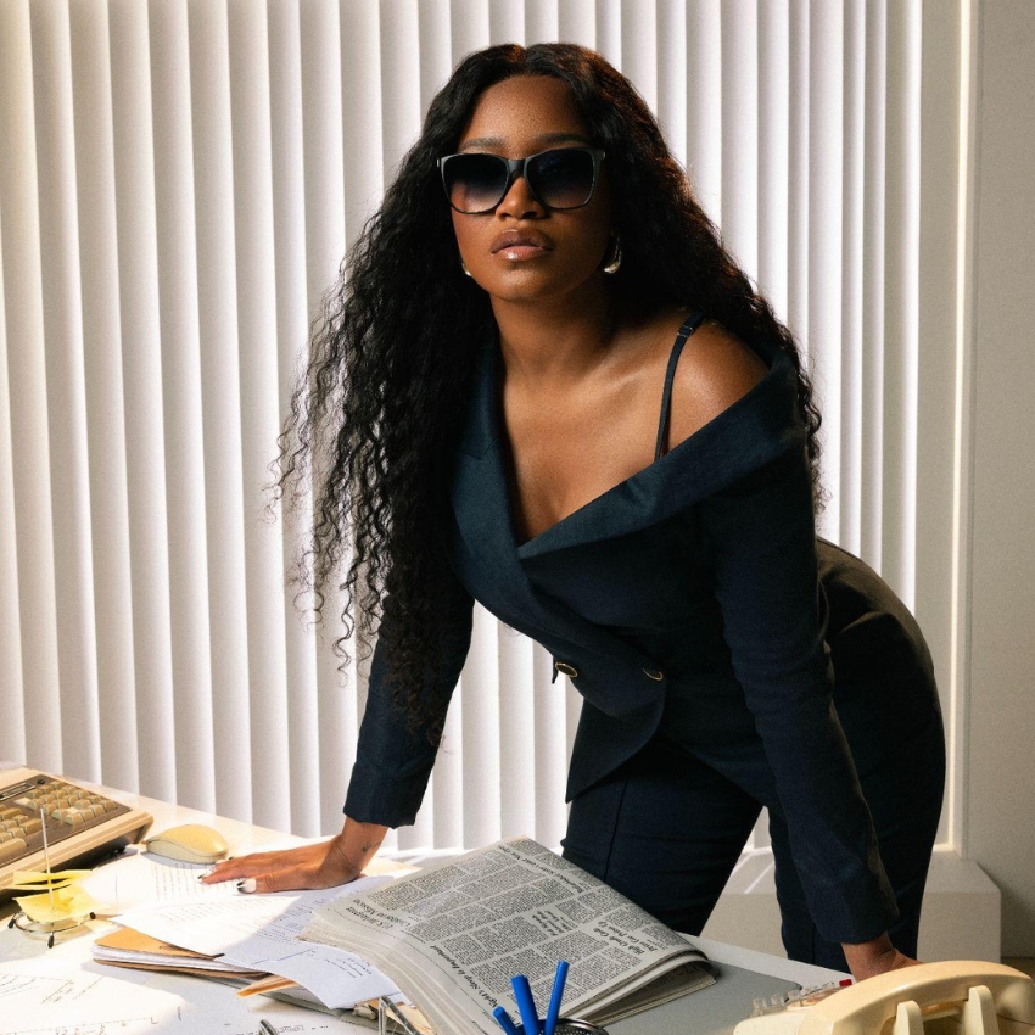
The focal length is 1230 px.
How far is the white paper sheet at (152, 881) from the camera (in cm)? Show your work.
Edge pixels: (90, 896), (208, 869)
Real span ≈ 13.6 cm
Span in pixels = √((208 − 90)² + (896 − 869)²) = 121 px
Distance from the camera = focal length × real span ÷ span in pixels = 1230 × 13.6 ÷ 121 = 138.2 cm
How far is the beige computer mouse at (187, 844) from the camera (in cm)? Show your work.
Edge pixels: (145, 844), (227, 844)
Real span ≈ 9.6 cm
Span in pixels = 227 − 145 = 82 px
Distance from the camera = focal length × real span ÷ span in pixels = 1230 × 9.6 ÷ 82 = 144.0 cm
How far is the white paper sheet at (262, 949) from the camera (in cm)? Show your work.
Edge pixels: (120, 917), (402, 996)
Real span ≈ 28.1 cm
Span in pixels = √((402 − 120)² + (996 − 917)²) = 293 px
Distance from the camera = focal length × real span ÷ span in pixels = 1230 × 28.1 ÷ 293 = 118.0 cm
